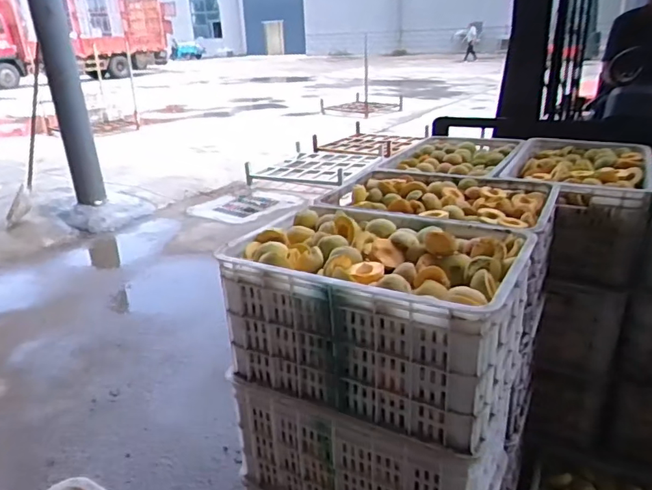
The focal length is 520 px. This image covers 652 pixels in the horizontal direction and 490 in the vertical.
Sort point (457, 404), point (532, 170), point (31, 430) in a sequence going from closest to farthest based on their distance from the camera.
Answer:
1. point (457, 404)
2. point (532, 170)
3. point (31, 430)

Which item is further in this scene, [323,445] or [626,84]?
[626,84]

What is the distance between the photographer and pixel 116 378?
2339 millimetres

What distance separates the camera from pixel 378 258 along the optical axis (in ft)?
2.964

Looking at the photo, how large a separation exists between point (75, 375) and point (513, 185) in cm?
201.9

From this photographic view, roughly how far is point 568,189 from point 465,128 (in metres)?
0.697

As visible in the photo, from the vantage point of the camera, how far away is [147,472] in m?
1.889

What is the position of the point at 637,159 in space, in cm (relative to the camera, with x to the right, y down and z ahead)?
(88.4, -24.3, 146.5)

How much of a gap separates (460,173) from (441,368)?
2.527ft

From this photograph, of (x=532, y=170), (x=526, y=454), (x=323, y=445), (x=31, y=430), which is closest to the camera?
(x=323, y=445)

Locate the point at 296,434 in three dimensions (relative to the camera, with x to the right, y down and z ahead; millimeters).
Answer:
(-55, 351, 960)

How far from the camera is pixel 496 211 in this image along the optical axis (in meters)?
1.082

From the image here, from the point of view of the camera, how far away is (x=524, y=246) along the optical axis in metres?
0.889

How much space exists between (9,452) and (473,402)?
2058mm

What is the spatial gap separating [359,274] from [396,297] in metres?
0.118

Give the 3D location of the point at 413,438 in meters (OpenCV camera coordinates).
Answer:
(0.140, 0.311, 0.829)

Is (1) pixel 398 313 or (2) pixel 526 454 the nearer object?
(1) pixel 398 313

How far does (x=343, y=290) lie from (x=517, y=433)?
59.1cm

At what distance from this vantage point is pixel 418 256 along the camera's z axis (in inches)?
36.07

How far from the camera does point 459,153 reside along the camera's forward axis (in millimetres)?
1603

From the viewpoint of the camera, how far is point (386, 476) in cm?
88.2

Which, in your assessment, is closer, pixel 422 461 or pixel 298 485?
pixel 422 461

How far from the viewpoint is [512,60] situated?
2187 mm
